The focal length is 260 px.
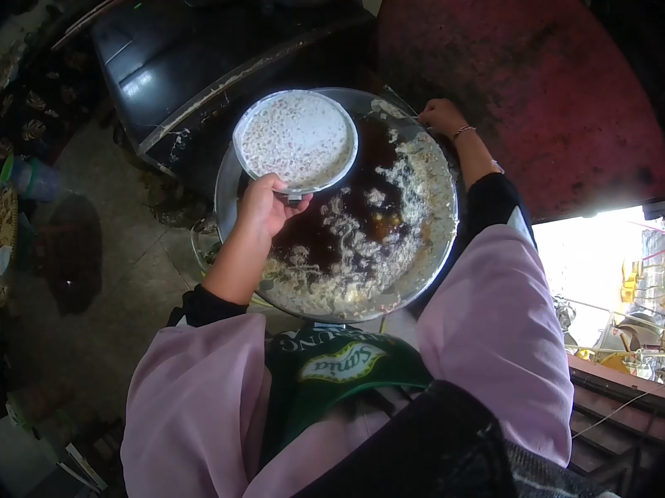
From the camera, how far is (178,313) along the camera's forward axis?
295 mm

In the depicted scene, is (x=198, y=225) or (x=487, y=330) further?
(x=198, y=225)

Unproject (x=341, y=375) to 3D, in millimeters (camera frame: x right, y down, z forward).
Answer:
(11, 134, 249)

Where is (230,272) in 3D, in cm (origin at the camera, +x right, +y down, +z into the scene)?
(-13.3, 3.0, 31.6)

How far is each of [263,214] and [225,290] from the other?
0.113 m

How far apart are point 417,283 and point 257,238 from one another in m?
0.327

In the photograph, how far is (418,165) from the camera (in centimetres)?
53.4

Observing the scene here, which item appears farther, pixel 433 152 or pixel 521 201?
pixel 433 152

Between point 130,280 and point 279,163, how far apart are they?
4.831 ft

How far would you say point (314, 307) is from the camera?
479mm

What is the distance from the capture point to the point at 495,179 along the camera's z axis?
1.044 feet

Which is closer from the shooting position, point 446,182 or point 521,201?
point 521,201

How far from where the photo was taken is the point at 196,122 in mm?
396

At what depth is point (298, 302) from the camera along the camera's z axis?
48.1 cm

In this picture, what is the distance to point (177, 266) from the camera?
1.205 meters

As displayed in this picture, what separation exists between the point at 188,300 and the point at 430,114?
51.8 cm

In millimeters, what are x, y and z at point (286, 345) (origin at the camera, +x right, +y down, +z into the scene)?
(-61, 129, 322)

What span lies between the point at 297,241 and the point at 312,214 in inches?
2.41

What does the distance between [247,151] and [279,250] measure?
0.205m

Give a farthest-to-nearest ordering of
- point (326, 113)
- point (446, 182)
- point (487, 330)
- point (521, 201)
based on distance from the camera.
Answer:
point (446, 182) > point (326, 113) > point (521, 201) > point (487, 330)

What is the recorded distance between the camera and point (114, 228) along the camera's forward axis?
48.95 inches

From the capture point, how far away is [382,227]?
524 mm

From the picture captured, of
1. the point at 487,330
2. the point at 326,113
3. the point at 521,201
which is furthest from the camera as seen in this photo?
the point at 326,113
